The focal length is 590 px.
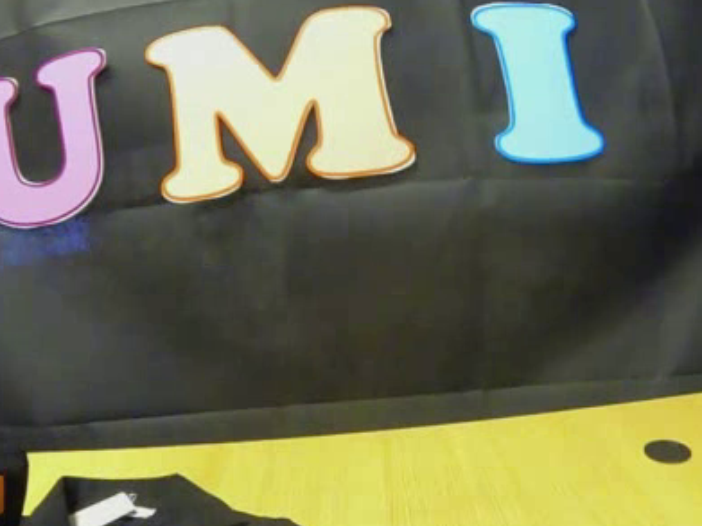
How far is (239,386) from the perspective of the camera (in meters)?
0.861

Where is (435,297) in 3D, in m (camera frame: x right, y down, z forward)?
(0.121, 0.052, 0.848)

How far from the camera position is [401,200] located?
83.5 cm

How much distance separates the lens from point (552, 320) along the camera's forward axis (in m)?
0.851

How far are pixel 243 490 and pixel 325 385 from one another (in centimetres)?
32.6

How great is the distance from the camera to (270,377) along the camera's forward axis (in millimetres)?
860

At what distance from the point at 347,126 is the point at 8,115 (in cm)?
53.8

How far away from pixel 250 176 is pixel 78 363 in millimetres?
423

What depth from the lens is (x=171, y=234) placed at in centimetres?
84.3

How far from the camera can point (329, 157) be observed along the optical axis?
0.830 meters

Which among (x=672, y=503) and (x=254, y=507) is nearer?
(x=672, y=503)

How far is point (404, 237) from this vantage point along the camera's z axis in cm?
84.0

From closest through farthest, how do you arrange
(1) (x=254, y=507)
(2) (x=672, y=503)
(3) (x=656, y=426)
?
(2) (x=672, y=503) → (1) (x=254, y=507) → (3) (x=656, y=426)

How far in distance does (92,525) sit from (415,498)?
32.5 cm

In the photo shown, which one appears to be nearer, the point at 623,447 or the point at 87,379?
the point at 623,447

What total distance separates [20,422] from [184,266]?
0.428 m

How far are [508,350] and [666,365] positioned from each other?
0.276 metres

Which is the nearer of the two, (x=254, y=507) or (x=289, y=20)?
(x=254, y=507)

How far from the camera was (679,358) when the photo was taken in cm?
85.1

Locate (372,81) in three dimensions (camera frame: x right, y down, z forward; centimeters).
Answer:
(3.1, -30.1, 82.1)

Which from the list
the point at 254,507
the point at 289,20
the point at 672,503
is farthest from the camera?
the point at 289,20

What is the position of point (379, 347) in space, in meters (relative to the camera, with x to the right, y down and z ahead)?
(0.043, 0.137, 0.855)

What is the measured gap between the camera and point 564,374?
0.858m
